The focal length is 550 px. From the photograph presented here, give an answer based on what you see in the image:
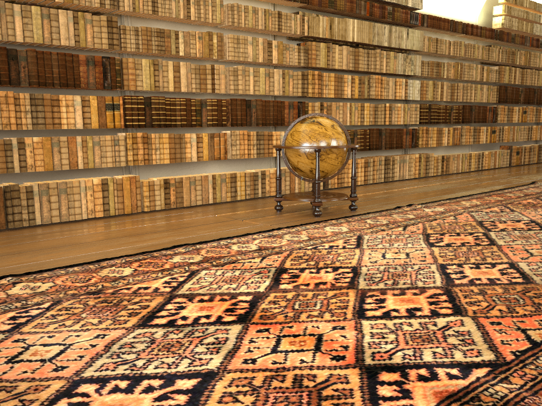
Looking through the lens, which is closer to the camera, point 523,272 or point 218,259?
point 523,272

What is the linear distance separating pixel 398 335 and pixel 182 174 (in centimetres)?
701

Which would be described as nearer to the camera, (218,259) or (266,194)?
(218,259)

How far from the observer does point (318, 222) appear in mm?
7177

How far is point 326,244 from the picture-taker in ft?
19.1

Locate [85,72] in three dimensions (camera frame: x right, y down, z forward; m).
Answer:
(-2.63, -1.85, 7.86)

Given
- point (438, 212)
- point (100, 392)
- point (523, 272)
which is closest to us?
point (100, 392)

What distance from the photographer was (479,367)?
2.84m

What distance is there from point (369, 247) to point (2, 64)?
5169mm

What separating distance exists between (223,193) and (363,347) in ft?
20.6

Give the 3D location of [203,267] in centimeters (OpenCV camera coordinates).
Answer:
(-60, 58, 492)

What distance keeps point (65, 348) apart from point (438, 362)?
2.05 meters

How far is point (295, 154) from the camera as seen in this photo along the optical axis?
790 cm

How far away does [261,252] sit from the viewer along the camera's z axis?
545 cm

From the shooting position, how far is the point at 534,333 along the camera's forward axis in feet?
10.8

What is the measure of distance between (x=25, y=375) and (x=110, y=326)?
0.75 m

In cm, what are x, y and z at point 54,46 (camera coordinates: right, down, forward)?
(-301, -218, 773)

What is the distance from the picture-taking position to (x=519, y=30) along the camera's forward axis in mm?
16575

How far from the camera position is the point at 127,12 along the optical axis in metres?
8.36

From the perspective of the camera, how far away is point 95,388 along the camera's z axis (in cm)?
261

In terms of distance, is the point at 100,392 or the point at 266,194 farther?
the point at 266,194

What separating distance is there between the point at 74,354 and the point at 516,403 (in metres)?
2.26

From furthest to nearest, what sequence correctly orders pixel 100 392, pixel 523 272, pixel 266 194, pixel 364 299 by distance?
pixel 266 194 > pixel 523 272 > pixel 364 299 > pixel 100 392
